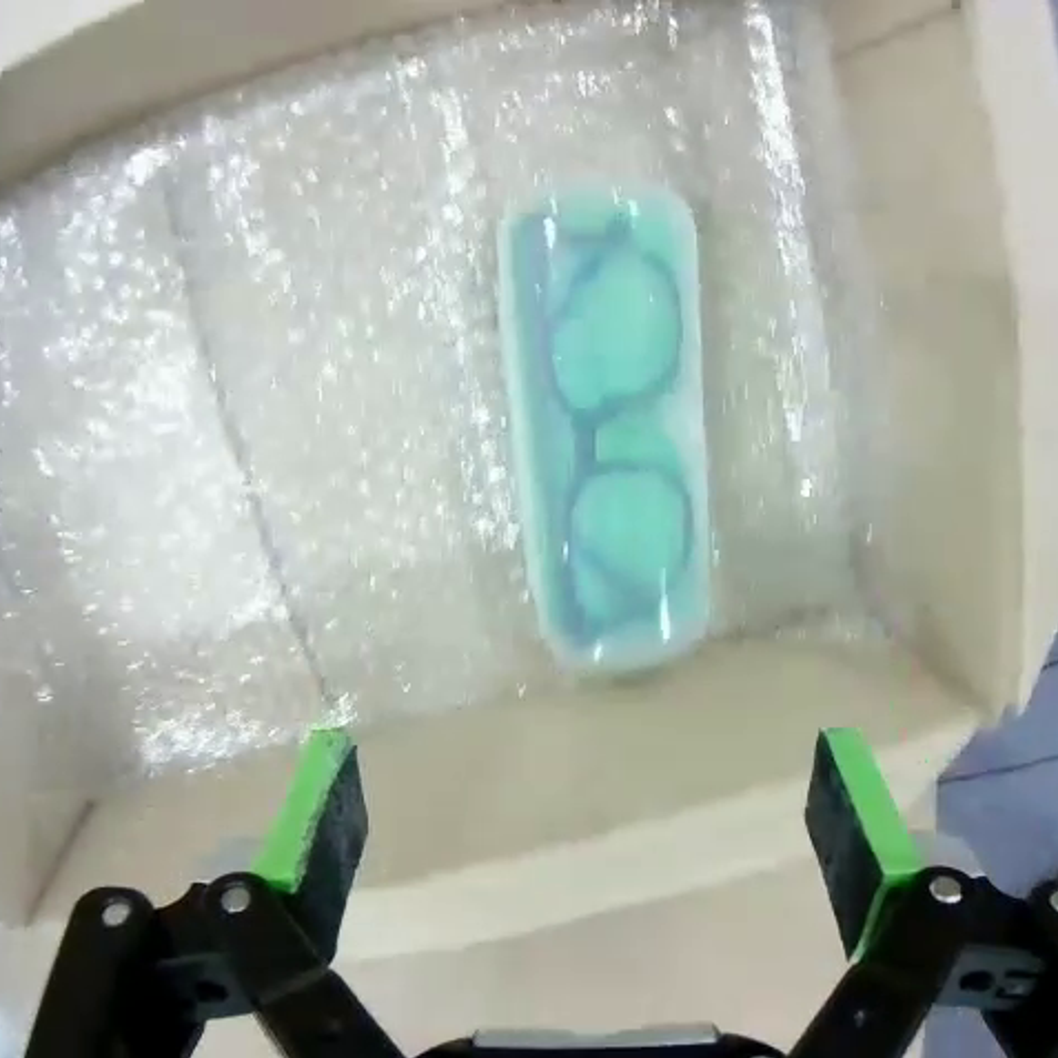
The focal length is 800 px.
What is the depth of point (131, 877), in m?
0.224
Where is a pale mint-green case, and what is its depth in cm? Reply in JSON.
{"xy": [599, 267], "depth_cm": 23.0}
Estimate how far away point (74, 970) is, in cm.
7.1
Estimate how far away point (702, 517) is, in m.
0.259
